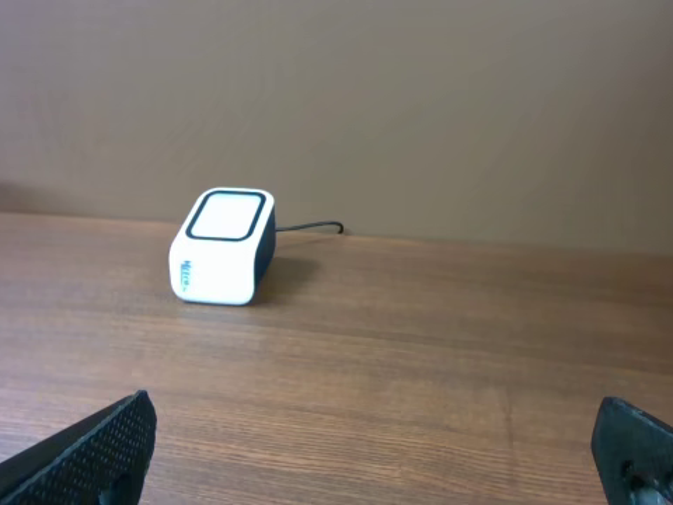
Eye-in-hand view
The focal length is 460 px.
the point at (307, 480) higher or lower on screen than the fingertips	lower
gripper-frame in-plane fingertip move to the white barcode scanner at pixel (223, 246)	15.2 centimetres to the left, 11.2 centimetres down
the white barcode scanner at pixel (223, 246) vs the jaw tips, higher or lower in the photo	higher
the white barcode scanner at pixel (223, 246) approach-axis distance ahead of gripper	34.1 centimetres
